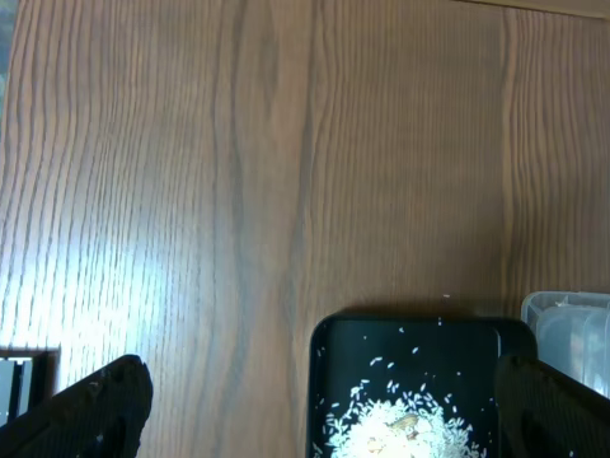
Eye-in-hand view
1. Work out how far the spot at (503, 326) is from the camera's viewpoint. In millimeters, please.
Relative to the camera, the spot at (503, 326) sits at a depth of 358 millimeters.
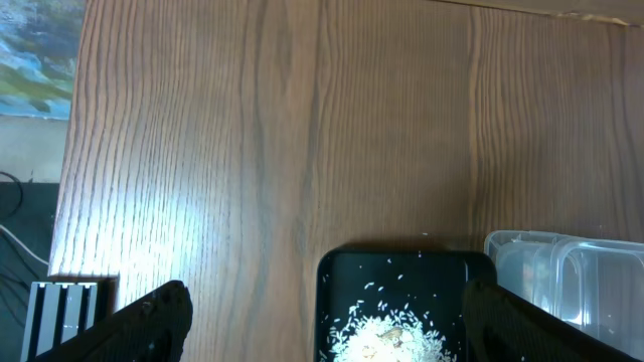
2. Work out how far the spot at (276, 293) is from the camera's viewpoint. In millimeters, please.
Relative to the camera, the spot at (276, 293) sits at a depth of 350 millimeters.
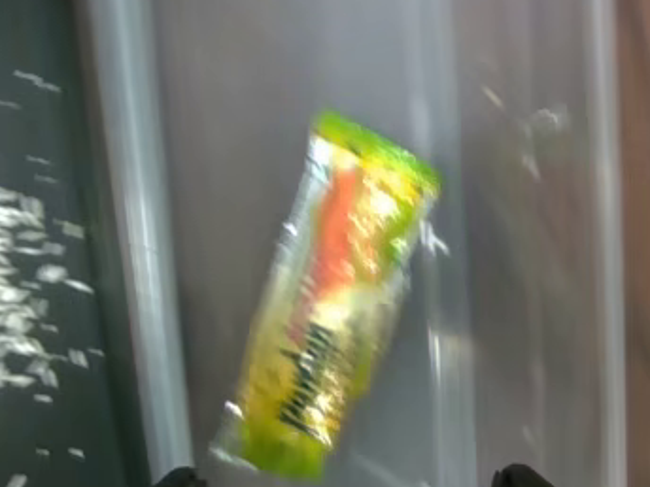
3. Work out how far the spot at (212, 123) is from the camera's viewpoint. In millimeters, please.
Relative to the camera, the spot at (212, 123) sits at a depth of 239 millimeters.
